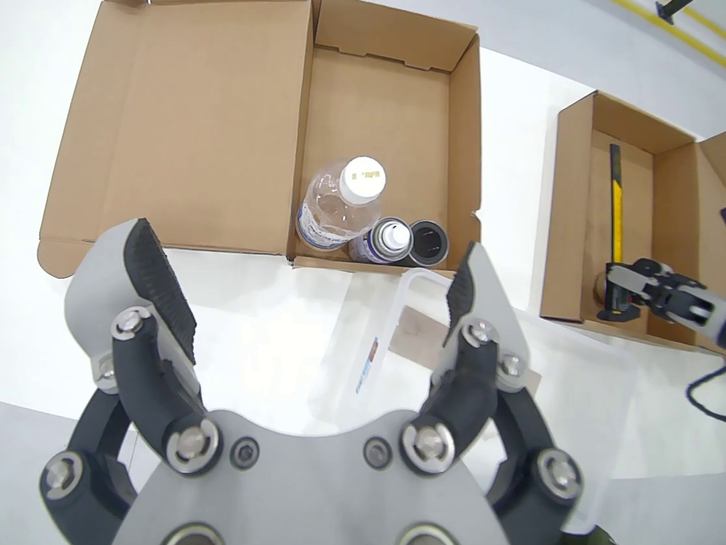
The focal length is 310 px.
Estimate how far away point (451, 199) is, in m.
0.420
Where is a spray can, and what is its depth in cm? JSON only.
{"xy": [383, 241], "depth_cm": 29.5}
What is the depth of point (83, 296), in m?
0.087
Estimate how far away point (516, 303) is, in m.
0.421
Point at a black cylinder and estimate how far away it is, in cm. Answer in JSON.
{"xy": [429, 245], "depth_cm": 34.1}
